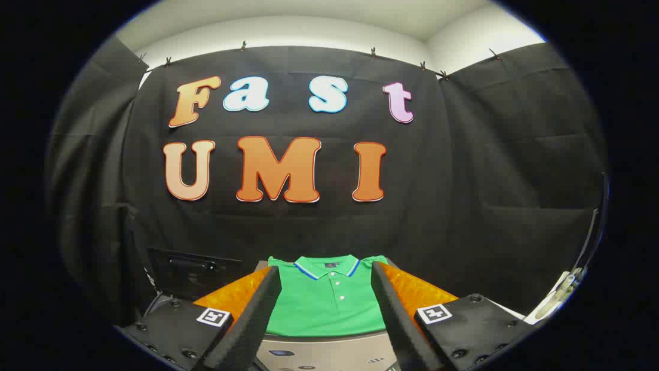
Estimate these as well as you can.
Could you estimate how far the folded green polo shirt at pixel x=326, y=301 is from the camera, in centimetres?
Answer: 35.2
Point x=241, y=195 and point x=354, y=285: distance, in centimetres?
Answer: 63.5
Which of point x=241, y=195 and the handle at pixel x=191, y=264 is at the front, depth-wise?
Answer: handle at pixel x=191, y=264
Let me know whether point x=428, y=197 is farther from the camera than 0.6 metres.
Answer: Yep
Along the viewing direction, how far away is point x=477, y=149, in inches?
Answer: 34.2
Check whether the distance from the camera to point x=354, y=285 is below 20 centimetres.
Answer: Nope
